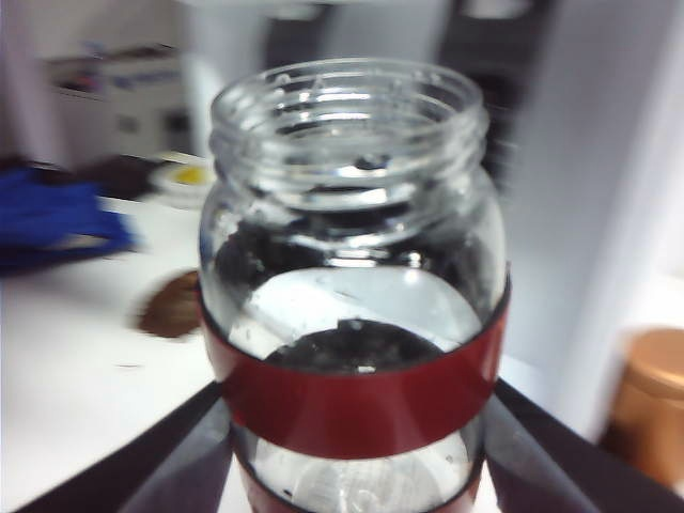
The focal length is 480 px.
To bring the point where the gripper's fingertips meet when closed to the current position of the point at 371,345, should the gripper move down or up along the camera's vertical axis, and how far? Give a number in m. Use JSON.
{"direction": "up", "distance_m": 0.024}

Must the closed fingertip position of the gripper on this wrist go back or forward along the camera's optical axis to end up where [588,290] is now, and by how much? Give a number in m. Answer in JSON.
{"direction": "forward", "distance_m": 0.098}

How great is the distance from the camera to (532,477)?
7.0 cm

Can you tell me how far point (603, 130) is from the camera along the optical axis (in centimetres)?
18.1

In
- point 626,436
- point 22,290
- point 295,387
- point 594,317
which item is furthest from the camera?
point 22,290

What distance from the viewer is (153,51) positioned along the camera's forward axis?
1.811 metres

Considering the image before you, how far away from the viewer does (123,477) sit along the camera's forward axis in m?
0.069

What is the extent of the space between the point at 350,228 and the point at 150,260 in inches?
16.84

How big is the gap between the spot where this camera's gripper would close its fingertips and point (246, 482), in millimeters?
14

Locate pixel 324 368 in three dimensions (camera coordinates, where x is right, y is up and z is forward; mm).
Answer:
(-3, -16, 70)

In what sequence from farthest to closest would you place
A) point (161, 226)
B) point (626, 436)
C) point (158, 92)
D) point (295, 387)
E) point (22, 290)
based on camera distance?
1. point (158, 92)
2. point (161, 226)
3. point (22, 290)
4. point (626, 436)
5. point (295, 387)

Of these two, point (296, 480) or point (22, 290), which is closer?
point (296, 480)

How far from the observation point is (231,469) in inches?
9.69

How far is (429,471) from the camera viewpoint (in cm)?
8.3

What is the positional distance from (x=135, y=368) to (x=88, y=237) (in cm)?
18.1

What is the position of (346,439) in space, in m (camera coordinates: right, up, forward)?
(0.000, -0.028, 0.075)

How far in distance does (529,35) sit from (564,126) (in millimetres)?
36

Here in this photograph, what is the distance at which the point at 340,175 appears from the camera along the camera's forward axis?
0.234 feet

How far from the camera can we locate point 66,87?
1.662m

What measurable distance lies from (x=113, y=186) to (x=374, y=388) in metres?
0.621

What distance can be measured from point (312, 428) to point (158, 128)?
1.786 metres

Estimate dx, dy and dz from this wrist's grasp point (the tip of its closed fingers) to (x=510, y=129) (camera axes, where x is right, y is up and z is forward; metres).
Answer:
(0.072, 0.086, 0.093)

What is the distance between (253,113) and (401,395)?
0.055 metres

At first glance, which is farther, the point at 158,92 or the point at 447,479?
the point at 158,92

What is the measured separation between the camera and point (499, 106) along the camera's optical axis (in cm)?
18.7

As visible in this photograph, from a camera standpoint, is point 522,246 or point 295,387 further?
point 522,246

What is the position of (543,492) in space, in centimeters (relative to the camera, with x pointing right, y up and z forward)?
(2.7, -3.2, 6.7)
